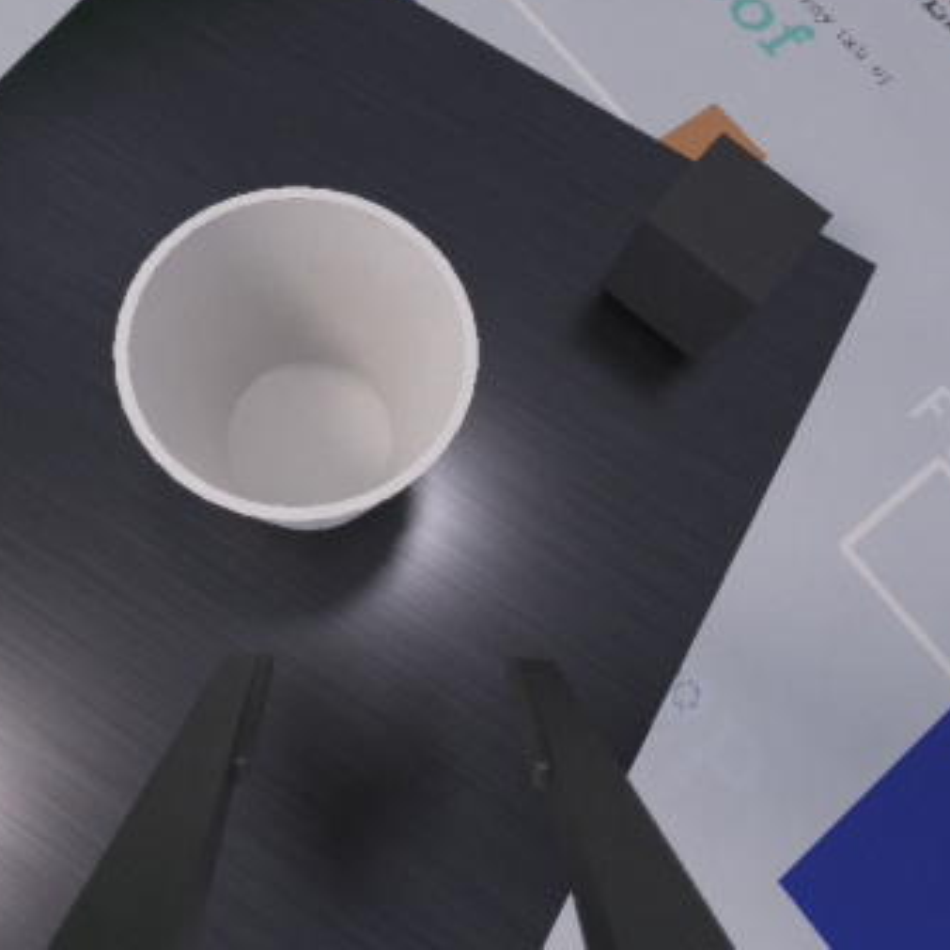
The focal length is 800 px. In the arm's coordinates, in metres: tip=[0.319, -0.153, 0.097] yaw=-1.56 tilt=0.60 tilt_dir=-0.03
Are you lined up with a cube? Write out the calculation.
Cube: pixel (714, 246)
Spot straight below the gripper: (369, 671)
Gap right in the image ~ 0.103 m
Gap up in the image ~ 0.132 m
Image right, in the arm's axes = (cos(yaw), sin(yaw)) = (cos(-1.56), sin(-1.56)) = (0.011, -1.000)
Image up, in the arm's axes = (-sin(yaw), cos(yaw)) = (1.000, 0.011)
Move = gap right * image right + gap up * image up = 0.103 * (0.011, -1.000) + 0.132 * (1.000, 0.011) = (0.133, -0.102) m
Goal = tip + move = (0.319, -0.153) + (0.133, -0.102) = (0.452, -0.255) m
Length of the move = sqrt(0.133**2 + (-0.102)**2) = 0.168 m
Lined up (within 0.02 m)? 0.168 >= 0.02, so no
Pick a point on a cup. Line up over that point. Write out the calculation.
Cup: pixel (297, 356)
Spot straight below the gripper: (369, 671)
Gap right in the image ~ -0.029 m
Gap up in the image ~ 0.102 m
Image right, in the arm's axes = (cos(yaw), sin(yaw)) = (cos(-1.56), sin(-1.56)) = (0.011, -1.000)
Image up, in the arm's axes = (-sin(yaw), cos(yaw)) = (1.000, 0.011)
Move = gap right * image right + gap up * image up = -0.029 * (0.011, -1.000) + 0.102 * (1.000, 0.011) = (0.102, 0.030) m
Goal = tip + move = (0.319, -0.153) + (0.102, 0.030) = (0.421, -0.123) m
Length of the move = sqrt(0.102**2 + 0.030**2) = 0.106 m
Lined up before the move (within 0.02 m)? 0.106 >= 0.02, so no
